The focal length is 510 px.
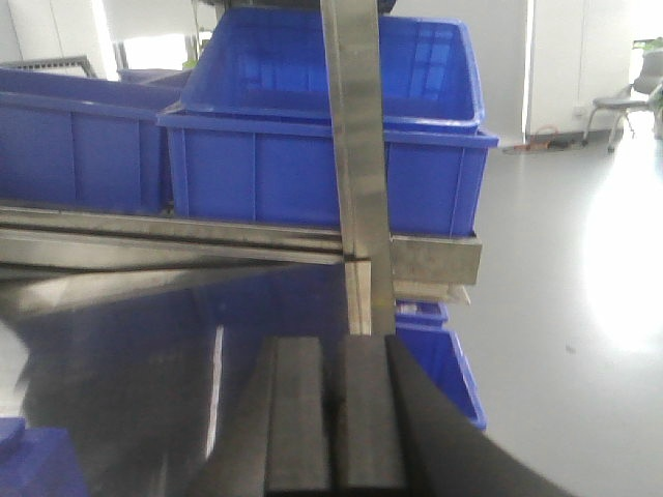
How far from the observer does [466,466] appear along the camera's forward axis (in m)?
0.073

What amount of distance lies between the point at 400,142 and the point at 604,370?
1.307 m

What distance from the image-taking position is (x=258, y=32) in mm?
912

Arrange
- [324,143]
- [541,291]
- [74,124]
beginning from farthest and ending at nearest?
[541,291], [74,124], [324,143]

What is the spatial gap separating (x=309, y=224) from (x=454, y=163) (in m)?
0.223

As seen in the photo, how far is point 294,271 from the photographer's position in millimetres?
674

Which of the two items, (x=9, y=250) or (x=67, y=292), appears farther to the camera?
(x=9, y=250)

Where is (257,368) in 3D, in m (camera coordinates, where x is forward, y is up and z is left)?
(0.104, -0.028, 0.015)

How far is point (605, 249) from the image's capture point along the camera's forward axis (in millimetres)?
2409

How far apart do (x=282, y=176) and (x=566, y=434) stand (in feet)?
3.819

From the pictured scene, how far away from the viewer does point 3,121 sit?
770mm

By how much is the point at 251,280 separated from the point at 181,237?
0.498 feet

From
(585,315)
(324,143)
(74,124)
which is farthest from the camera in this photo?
(585,315)

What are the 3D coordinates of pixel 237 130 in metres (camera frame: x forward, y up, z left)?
(0.714, 0.140, 0.131)

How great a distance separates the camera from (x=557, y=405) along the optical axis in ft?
4.894

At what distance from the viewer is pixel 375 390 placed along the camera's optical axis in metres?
0.097

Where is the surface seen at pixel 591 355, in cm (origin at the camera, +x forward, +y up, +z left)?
(167.2, -40.5, -83.8)

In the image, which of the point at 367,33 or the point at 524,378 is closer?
the point at 367,33

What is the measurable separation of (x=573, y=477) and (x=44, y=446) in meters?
1.392

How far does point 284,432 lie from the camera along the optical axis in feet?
0.279

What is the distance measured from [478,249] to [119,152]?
0.554 meters

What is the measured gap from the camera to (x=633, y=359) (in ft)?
5.418

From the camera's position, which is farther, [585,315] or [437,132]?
[585,315]
